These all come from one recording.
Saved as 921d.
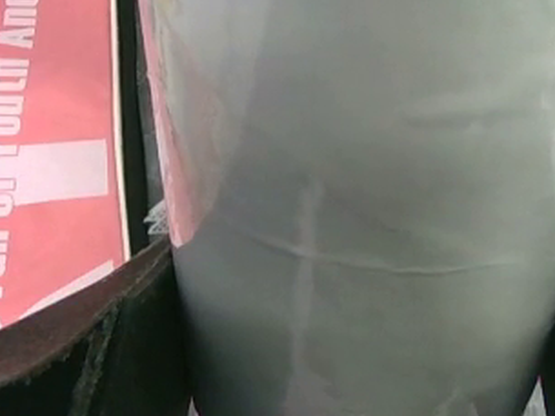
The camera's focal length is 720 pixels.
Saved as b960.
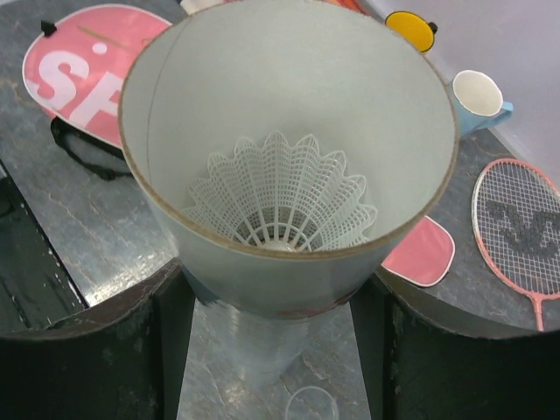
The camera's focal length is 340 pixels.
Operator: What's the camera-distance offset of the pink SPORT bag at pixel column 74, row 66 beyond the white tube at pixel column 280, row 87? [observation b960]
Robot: 0.396 meters
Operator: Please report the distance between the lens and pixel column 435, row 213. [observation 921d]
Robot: 0.082 meters
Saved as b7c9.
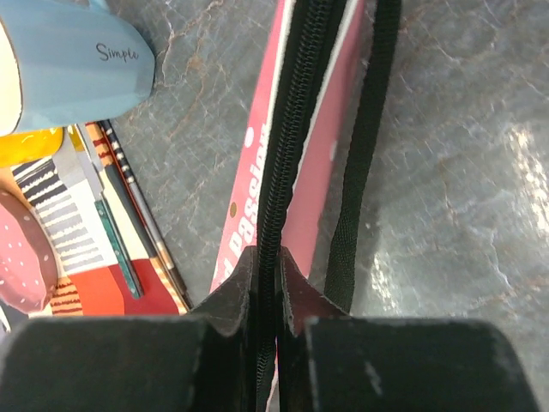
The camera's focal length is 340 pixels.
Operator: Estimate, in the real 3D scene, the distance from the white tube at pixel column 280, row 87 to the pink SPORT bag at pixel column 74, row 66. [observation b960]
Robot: 0.530 meters
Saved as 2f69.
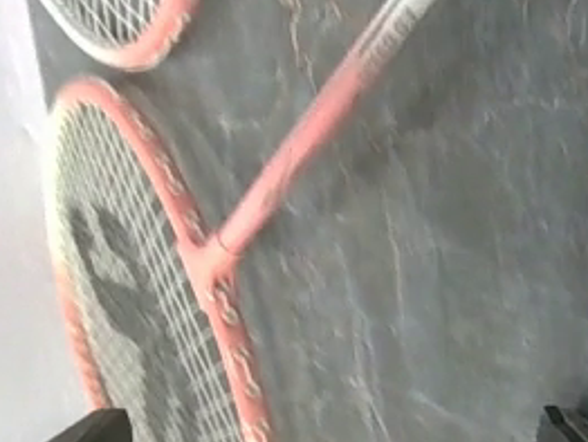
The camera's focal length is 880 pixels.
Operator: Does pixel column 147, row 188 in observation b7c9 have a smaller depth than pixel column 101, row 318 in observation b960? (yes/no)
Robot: No
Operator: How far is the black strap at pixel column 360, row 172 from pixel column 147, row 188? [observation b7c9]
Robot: 0.202 meters
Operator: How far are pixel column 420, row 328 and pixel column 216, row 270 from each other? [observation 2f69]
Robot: 0.070 meters
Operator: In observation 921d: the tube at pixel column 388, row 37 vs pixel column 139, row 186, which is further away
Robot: Pixel column 139, row 186
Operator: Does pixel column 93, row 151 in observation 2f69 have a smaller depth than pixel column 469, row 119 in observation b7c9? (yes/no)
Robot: No
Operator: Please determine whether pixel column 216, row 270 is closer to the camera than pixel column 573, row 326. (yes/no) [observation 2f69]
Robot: No
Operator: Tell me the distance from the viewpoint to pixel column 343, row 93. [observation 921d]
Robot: 0.075 meters
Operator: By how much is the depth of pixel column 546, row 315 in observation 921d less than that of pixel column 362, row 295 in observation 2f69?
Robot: 0.090 meters
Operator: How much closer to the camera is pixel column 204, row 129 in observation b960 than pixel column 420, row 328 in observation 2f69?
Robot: 0.067 meters
